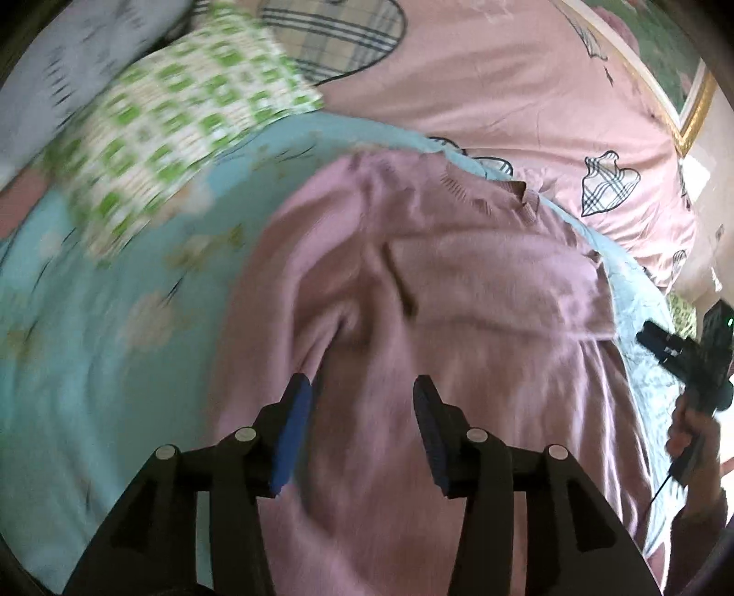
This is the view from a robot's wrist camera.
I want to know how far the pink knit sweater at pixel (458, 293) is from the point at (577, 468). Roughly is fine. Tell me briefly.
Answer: Approximately 22 cm.
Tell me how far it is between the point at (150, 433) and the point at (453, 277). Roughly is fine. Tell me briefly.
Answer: Around 30 cm, point to point.
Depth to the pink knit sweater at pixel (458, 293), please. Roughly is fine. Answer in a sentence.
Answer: The pink knit sweater at pixel (458, 293) sits about 26 cm away.
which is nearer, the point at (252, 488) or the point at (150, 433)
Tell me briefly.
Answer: Should be the point at (252, 488).
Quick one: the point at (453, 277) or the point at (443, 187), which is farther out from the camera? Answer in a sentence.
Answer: The point at (443, 187) lies farther out.
